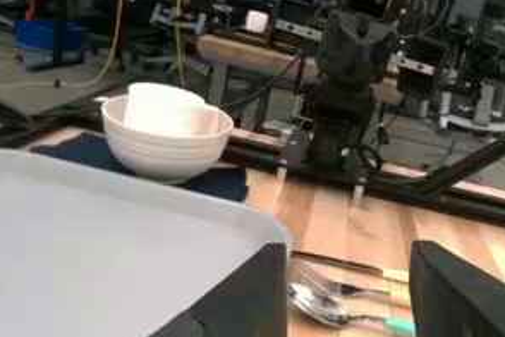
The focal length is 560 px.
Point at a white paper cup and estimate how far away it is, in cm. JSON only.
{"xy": [165, 110], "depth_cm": 68.6}
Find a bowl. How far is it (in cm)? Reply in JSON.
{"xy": [169, 159], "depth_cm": 60.5}
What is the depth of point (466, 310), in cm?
7.8
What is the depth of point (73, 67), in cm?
442.4
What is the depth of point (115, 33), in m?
4.26
